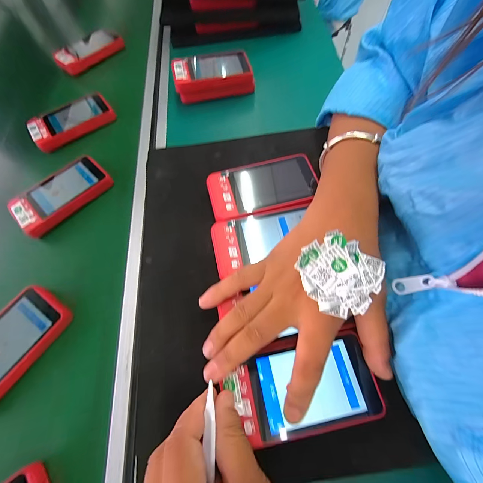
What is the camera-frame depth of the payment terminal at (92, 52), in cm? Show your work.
Edge pixels: (59, 67), (120, 36)
Physical span across the line of sight ~ 12.9 cm
Apparent span = sqrt((120 - 59)**2 + (67 - 36)**2) = 68 px
Focal length ~ 250 px
Depth = focal length * physical span / apparent span = 250 * 12.9 / 68 = 47.4 cm
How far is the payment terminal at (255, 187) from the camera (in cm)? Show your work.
Edge pixels: (209, 199), (316, 175)
Physical span across the line of sight ~ 12.3 cm
Apparent span = sqrt((316 - 209)**2 + (199 - 175)**2) = 110 px
Depth = focal length * physical span / apparent span = 250 * 12.3 / 110 = 28.0 cm
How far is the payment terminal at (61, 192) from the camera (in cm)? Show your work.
Edge pixels: (17, 224), (102, 167)
Physical span across the line of sight ~ 13.4 cm
Apparent span = sqrt((102 - 17)**2 + (224 - 167)**2) = 102 px
Depth = focal length * physical span / apparent span = 250 * 13.4 / 102 = 32.8 cm
